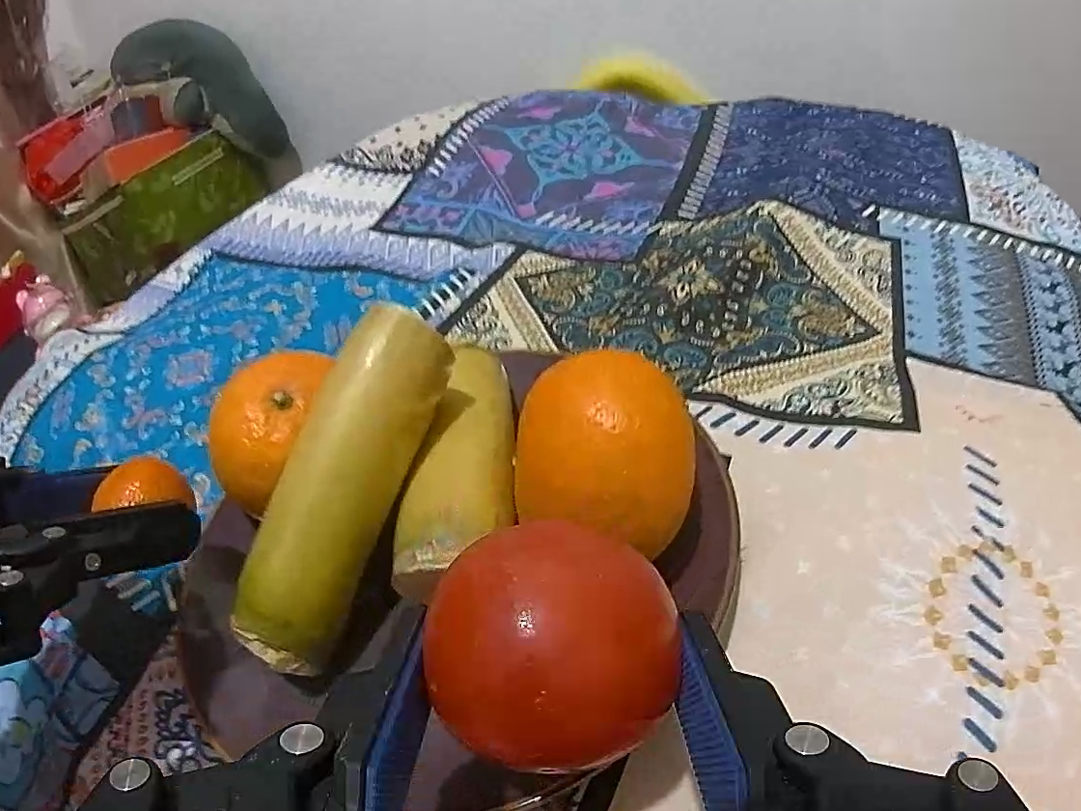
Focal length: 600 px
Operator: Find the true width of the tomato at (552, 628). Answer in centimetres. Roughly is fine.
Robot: 5
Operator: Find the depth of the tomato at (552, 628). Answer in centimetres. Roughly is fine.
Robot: 9
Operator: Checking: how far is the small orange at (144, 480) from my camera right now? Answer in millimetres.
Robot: 152
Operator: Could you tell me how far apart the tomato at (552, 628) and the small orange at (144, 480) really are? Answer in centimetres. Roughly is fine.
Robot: 14
